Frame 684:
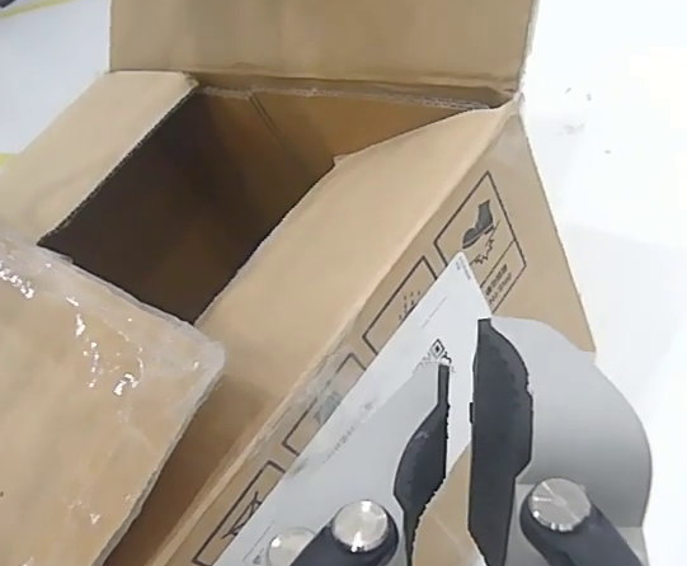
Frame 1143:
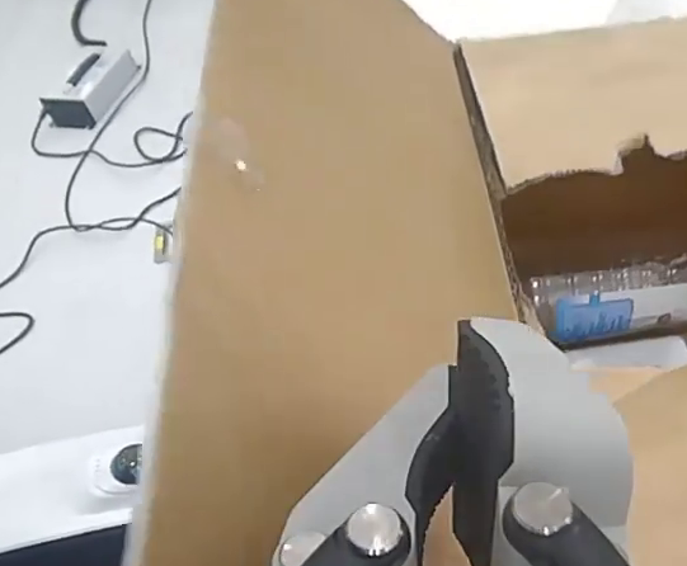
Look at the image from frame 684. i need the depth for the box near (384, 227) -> 0.21 m
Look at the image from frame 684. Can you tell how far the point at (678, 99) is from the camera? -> 0.40 m
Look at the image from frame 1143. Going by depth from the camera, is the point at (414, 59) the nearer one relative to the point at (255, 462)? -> Nope
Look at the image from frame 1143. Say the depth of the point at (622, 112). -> 0.26 m
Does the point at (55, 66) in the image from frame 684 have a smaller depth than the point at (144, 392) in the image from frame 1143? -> Nope
